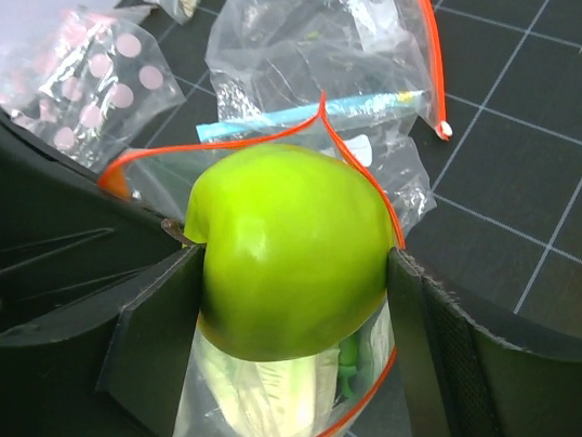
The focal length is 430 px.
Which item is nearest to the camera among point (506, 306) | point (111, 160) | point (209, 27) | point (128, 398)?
point (128, 398)

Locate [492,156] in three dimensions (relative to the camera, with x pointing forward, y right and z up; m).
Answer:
(0.393, 0.191, 0.059)

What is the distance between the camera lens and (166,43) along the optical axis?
551 millimetres

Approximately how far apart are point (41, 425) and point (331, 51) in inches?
17.23

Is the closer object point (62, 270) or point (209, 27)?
point (62, 270)

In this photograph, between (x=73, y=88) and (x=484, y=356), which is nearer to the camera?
(x=484, y=356)

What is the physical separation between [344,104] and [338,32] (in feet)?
0.326

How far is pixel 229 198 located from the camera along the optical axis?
0.139m

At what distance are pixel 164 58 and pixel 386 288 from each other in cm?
44.1

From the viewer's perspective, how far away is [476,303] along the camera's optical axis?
0.312 feet

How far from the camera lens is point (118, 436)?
0.286ft

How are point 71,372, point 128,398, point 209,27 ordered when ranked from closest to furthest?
point 71,372
point 128,398
point 209,27

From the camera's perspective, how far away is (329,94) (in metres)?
0.425

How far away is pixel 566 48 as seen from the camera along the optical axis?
0.415 meters

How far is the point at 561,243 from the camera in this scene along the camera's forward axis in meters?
0.349

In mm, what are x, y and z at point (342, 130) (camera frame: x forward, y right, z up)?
(406, 50, 85)

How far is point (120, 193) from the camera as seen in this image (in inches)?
6.63

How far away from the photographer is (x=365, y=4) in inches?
18.51

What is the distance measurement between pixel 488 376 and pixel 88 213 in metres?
0.138

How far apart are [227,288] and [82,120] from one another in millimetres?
422

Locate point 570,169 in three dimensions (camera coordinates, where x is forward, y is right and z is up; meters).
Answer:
(0.370, 0.251, 0.044)

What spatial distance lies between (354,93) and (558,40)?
8.73 inches

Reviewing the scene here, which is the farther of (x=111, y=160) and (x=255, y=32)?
(x=111, y=160)
